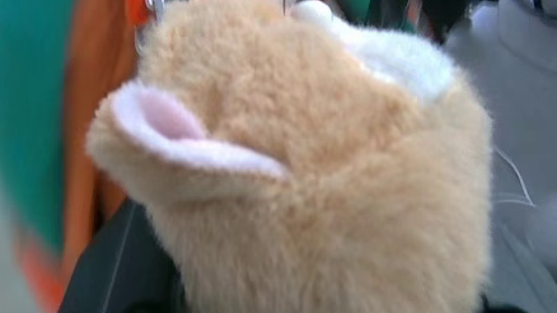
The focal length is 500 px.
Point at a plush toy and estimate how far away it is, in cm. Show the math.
Position in the image: (303, 153)
Edge pixels: (146, 208), (488, 208)
Apparent span = 488 - 146 = 342 px
Actual span ≈ 4.3 cm
Distance from the camera = focal length × actual span / apparent span = 500 × 4.3 / 342 = 6.3 cm
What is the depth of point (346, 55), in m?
0.07
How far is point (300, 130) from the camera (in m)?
0.06
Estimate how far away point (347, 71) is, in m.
0.07
